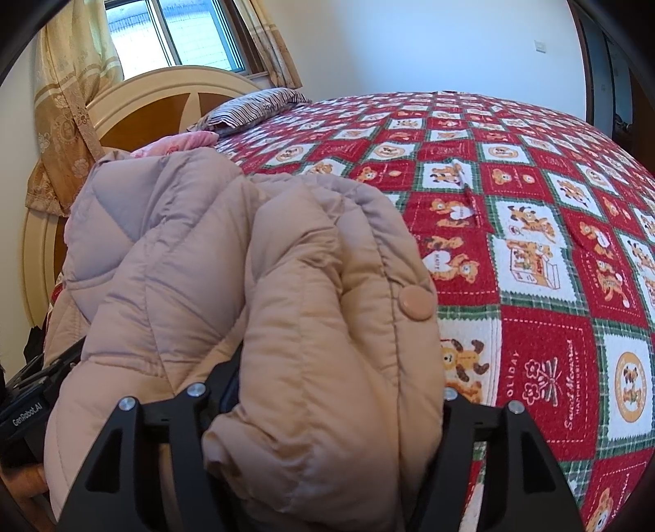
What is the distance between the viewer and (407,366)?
0.239ft

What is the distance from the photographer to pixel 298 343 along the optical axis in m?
0.07

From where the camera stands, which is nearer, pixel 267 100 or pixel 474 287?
pixel 474 287

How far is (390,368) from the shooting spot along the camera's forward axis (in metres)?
0.07

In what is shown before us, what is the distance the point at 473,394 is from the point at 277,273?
11.5 cm

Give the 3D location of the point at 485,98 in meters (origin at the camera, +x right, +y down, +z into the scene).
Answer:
(0.697, -0.763, 0.669)

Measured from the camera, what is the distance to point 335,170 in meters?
0.34

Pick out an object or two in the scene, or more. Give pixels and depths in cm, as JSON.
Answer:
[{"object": "bed", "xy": [532, 254], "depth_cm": 15.0}]

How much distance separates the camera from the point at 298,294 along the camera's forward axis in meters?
0.08

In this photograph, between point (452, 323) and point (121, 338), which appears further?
point (452, 323)

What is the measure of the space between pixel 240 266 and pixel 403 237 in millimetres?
77

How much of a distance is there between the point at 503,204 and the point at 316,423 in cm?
26.5

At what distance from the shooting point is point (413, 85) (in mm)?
1384

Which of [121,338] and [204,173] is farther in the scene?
[204,173]

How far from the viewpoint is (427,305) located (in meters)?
0.08

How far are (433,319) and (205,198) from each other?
0.426ft

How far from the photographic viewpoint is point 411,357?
75mm

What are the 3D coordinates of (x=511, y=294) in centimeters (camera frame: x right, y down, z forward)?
(13.3, 1.0, 13.6)
